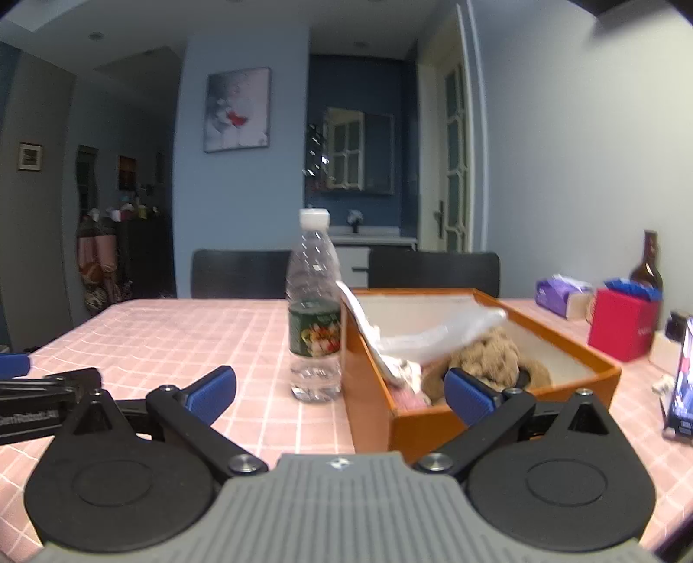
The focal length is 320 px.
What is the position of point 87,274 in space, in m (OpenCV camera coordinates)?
(-2.183, -0.162, 2.161)

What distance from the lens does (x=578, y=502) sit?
0.040 meters

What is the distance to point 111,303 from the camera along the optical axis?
2.388 meters

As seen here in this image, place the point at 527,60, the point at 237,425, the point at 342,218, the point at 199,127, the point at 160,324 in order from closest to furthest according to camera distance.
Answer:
the point at 237,425, the point at 160,324, the point at 527,60, the point at 199,127, the point at 342,218

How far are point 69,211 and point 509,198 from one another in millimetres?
3053

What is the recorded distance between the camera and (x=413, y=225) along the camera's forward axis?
2238 millimetres

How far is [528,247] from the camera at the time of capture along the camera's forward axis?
0.968 meters

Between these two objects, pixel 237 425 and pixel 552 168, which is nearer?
pixel 237 425

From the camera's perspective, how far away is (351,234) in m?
2.477

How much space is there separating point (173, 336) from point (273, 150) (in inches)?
65.10

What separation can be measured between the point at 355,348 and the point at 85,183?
3107 millimetres

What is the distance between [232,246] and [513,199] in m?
1.649

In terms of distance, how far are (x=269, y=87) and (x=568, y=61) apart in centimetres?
174.7

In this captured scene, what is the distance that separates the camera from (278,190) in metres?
1.947

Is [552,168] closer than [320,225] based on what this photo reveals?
No

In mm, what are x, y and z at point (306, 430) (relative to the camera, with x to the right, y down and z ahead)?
(-37, 141, 315)

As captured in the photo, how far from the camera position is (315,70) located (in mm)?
2180

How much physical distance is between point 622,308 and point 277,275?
802 mm

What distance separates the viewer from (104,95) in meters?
2.025

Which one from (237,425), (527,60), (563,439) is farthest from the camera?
(527,60)

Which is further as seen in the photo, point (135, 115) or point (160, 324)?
point (135, 115)

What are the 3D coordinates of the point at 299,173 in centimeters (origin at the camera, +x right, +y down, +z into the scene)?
(-26.7, -75.1, 193.3)

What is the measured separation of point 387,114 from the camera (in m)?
2.334
